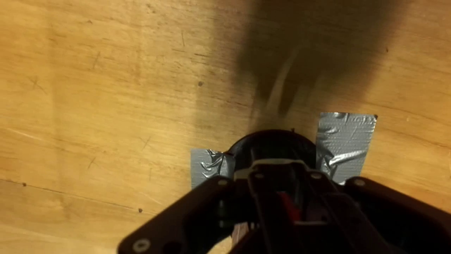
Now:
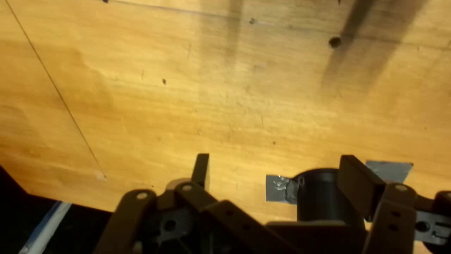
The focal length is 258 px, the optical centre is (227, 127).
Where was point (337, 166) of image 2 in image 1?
[283, 127]
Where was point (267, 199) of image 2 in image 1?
hidden
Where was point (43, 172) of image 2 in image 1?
out of view
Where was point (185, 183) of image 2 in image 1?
on the gripper
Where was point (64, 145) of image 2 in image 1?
out of view
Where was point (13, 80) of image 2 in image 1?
out of view
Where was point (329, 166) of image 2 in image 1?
[274, 127]
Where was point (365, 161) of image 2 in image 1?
[317, 116]
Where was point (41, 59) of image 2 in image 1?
out of view
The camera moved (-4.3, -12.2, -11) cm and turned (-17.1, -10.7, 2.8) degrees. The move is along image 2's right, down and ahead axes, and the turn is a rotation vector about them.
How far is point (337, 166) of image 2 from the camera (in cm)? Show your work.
Match in image 1: (283, 127)
Lens distortion: small
With the camera's turn undone = (283, 127) rotated by (17.1, 10.7, -2.8) degrees = (339, 40)
Disparity in y = 40 − 166 = -126 px
Pixels from centre = 40 − 127 = -87 px
Depth = (focal length × move down − pixels from centre × move ahead) / disparity = (258 × (-12.2) − (-87) × (-11)) / (-126) = (-3147.6 − 957) / (-126) = -4104.6 / (-126) = 32.6 cm
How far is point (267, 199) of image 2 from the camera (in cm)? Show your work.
Match in image 1: hidden, so can't triangulate
Depth ≈ 40.2 cm
